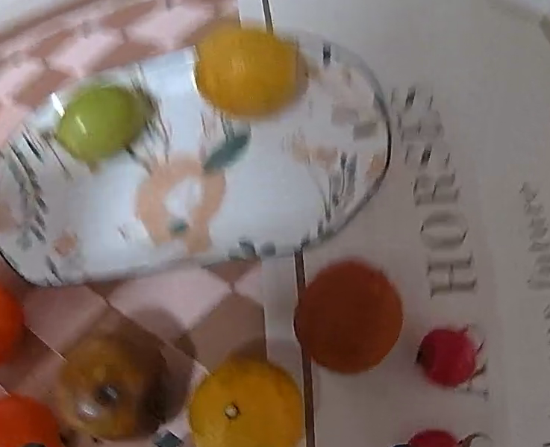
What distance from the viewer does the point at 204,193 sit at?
288 mm

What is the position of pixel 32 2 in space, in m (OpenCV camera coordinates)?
(-0.241, -0.251, 0.403)

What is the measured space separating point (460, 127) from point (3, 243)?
31.9 cm

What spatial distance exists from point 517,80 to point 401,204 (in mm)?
142

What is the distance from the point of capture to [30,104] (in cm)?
36.6

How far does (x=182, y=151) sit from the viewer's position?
0.304 meters

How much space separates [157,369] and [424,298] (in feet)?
0.498

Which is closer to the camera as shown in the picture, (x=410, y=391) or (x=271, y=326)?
(x=410, y=391)

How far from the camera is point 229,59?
25.4 centimetres

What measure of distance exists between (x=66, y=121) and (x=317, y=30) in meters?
0.193

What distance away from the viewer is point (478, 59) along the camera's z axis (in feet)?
0.994

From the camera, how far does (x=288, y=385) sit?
21.2 centimetres

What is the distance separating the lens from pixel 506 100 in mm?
288

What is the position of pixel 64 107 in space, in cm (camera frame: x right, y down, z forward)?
(-13.4, -8.2, 27.7)

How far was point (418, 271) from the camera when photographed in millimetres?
256

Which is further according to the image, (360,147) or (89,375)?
(360,147)

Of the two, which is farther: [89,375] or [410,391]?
[410,391]
